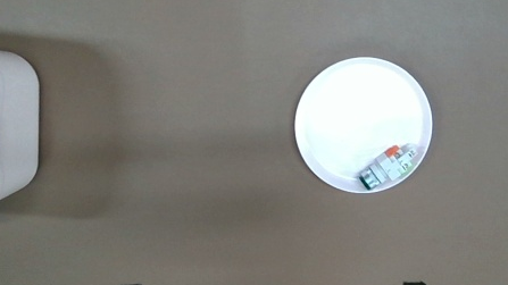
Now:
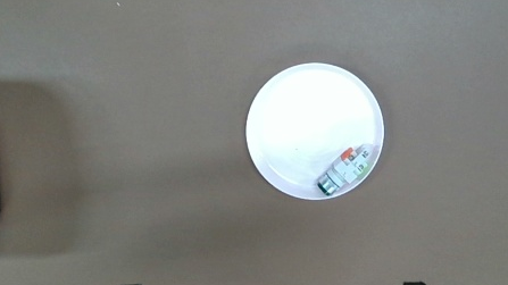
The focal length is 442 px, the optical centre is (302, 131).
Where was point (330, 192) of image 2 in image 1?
[371, 187]
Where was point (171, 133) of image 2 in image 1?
[218, 110]
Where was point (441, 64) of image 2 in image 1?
[496, 73]
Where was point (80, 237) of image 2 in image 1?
[114, 203]
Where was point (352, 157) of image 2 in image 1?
[398, 155]
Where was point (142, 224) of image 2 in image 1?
[178, 197]
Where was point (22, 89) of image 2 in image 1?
[73, 48]
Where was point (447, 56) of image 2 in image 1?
[502, 66]
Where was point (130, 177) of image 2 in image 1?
[172, 149]
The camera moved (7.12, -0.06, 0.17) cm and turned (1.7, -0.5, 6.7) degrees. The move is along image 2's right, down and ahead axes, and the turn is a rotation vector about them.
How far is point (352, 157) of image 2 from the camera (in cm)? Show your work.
Same point in image 1: (398, 155)
Lens distortion: small
Corrected for the turn = (398, 155) rotated by (-1.7, 0.5, -6.7) degrees = (405, 157)
Parallax in x = 405 − 352 = 53 px
Pixels from centre = 405 − 302 = 103 px
Depth = (focal length × move right − pixels from centre × move ahead) / parallax = (442 × 7.12 − 103 × 0.17) / 53 = (3147.04 − 17.51) / 53 = 3129.53 / 53 = 59.0 cm
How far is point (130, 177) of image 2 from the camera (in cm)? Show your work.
Same point in image 1: (172, 149)
Lens distortion: small
Corrected for the turn = (172, 149) rotated by (-1.7, 0.5, -6.7) degrees = (180, 177)
Parallax in x = 180 − 130 = 50 px
Pixels from centre = 180 − 302 = -122 px
Depth = (focal length × move right − pixels from centre × move ahead) / parallax = (442 × 7.12 − (-122) × 0.17) / 50 = (3147.04 − (-20.74)) / 50 = 3167.78 / 50 = 63.4 cm
